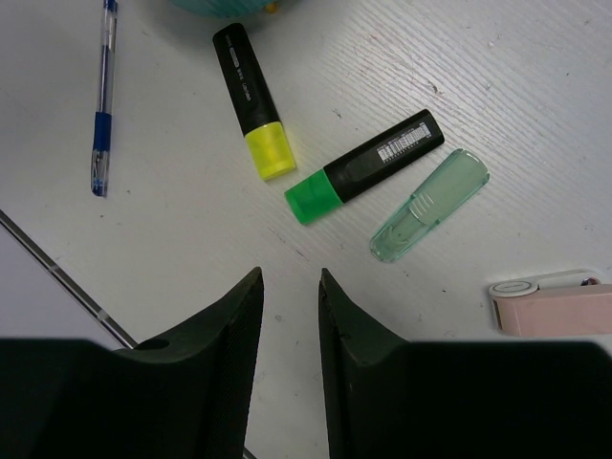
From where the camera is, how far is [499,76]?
0.722ft

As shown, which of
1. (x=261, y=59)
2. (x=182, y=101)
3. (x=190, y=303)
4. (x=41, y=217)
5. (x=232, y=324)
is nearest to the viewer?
(x=232, y=324)

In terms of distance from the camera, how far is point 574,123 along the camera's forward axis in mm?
213

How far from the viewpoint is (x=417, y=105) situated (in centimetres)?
23.4

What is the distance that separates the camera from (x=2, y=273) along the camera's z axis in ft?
1.137

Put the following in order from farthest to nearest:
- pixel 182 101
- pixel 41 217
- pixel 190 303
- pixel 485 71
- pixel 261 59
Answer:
pixel 41 217, pixel 190 303, pixel 182 101, pixel 261 59, pixel 485 71

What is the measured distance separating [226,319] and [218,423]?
25 mm

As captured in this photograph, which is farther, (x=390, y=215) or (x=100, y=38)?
(x=100, y=38)

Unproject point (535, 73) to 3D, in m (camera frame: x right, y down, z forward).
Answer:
(0.133, -0.094, 0.215)

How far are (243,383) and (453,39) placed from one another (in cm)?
22.7

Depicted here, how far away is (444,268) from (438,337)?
0.047 m

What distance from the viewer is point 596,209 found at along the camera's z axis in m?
0.215

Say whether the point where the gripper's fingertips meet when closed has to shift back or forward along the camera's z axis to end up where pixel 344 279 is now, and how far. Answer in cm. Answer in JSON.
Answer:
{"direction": "forward", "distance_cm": 11.2}

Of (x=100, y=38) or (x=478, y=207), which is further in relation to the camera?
(x=100, y=38)

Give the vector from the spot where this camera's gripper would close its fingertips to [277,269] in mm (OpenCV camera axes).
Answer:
(-14, 8, 125)

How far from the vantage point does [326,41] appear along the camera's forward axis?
9.62 inches

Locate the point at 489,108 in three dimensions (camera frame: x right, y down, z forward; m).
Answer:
(0.110, -0.076, 0.224)

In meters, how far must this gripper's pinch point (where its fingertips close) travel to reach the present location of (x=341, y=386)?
0.096

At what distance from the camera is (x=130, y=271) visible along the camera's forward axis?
0.310 metres

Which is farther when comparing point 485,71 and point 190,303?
point 190,303

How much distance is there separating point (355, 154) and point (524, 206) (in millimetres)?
107

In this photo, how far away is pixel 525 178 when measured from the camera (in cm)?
22.3

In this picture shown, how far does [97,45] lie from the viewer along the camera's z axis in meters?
0.292

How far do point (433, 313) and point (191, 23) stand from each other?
0.265 metres

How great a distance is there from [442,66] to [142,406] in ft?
0.797

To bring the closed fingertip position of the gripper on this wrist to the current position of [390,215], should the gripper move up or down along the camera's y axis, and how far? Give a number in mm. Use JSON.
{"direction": "up", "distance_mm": 29}

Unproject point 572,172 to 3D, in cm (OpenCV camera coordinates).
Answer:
(15.5, -3.7, 21.6)
